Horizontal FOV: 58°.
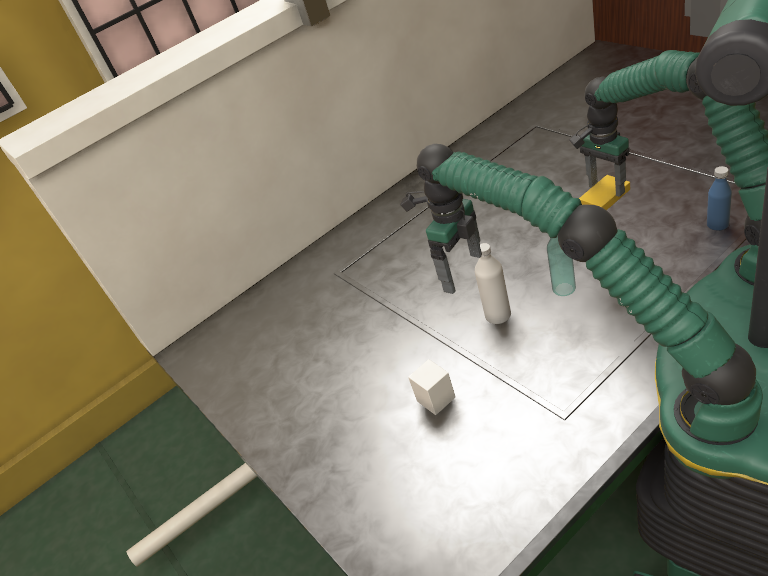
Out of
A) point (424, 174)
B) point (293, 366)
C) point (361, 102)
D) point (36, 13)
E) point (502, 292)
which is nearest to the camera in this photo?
point (424, 174)

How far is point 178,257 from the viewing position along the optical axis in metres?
1.998

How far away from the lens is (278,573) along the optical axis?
7.914 ft

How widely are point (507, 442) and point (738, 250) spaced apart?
2.106 feet

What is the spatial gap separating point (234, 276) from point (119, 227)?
402mm

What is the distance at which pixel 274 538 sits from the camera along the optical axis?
2.519 metres

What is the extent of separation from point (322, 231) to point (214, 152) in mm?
487

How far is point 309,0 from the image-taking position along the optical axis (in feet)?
6.138

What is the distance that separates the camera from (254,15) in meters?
1.913

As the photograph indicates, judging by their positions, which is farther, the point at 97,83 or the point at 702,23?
the point at 97,83

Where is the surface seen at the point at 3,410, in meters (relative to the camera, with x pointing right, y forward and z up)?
(-1.543, 2.815, -0.497)

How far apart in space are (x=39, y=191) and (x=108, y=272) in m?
0.287

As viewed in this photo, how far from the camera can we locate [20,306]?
8.852 ft

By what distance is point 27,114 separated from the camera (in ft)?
8.054

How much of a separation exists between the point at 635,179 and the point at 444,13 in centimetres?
81.8

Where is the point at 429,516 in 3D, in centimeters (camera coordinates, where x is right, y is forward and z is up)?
(9.7, 147.3, -48.5)

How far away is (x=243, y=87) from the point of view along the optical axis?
1923 millimetres

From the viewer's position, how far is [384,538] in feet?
4.799

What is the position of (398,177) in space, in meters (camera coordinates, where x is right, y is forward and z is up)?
(0.051, 2.422, 0.386)

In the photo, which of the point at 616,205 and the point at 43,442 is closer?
the point at 616,205

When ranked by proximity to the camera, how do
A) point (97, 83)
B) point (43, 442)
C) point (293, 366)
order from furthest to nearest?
point (43, 442) > point (97, 83) > point (293, 366)

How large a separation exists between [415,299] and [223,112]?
2.446 feet

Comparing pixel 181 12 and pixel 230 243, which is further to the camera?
pixel 181 12
